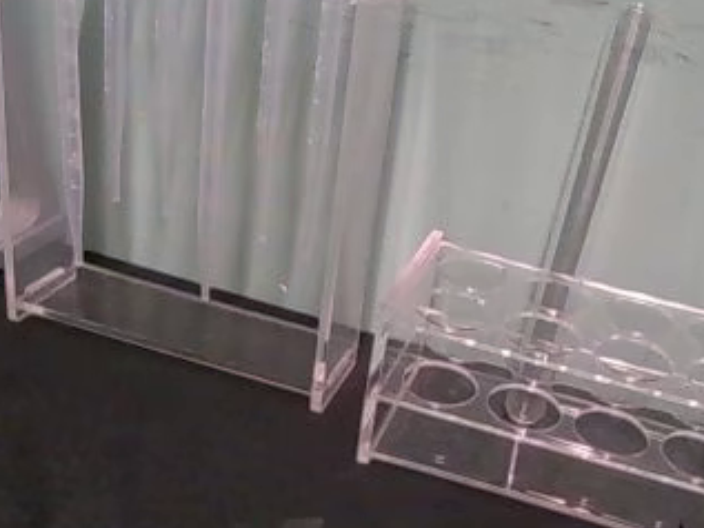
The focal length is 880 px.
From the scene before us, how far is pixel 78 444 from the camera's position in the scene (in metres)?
0.346

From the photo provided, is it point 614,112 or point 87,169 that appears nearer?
point 614,112

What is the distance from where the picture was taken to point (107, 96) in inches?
16.96

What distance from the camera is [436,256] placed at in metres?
0.386

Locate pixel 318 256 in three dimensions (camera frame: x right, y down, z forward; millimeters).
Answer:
(-15, -4, 434)

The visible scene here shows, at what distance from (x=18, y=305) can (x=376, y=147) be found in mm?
178

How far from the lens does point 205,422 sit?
36.5 centimetres

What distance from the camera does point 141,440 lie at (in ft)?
1.155

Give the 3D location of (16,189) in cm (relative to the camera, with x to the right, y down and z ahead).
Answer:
(-14.4, -3.2, 39.9)

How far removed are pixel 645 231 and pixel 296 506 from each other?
0.613 ft

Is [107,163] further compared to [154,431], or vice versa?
[107,163]

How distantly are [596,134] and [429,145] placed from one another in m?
0.075

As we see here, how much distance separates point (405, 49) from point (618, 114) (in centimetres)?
9.6

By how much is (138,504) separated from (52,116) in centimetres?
18.4

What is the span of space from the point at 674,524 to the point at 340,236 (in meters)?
0.176

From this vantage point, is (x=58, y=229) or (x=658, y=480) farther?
(x=58, y=229)

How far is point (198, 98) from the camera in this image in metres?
0.420

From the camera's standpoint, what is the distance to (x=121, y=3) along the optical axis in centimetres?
40.6

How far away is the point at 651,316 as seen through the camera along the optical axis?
0.375m

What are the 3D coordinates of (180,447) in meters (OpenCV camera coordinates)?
(-0.066, 0.071, 0.350)

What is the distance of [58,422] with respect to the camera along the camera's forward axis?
1.172ft
